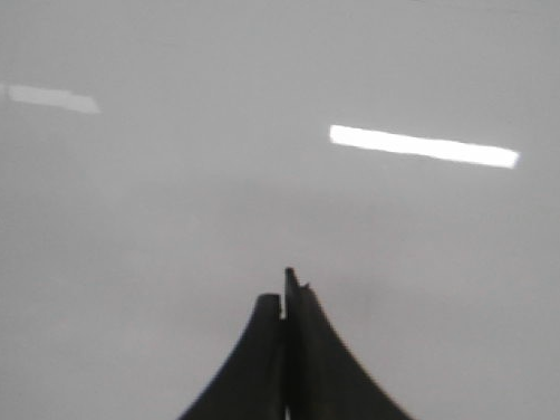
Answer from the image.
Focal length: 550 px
Length of the straight line joining the point at (184, 125) and the point at (41, 354)?
a. 3.4 centimeters b. 6.0 centimeters c. 19.0 centimeters d. 10.7 centimeters
c
Depth of the point at (329, 175) from the viewer?
a. 156.8 centimeters b. 16.7 centimeters c. 74.3 centimeters d. 35.2 centimeters
d
What distance is the point at (356, 64) from the camera at?
a. 50.4 centimeters b. 16.0 centimeters c. 23.5 centimeters d. 34.4 centimeters
d
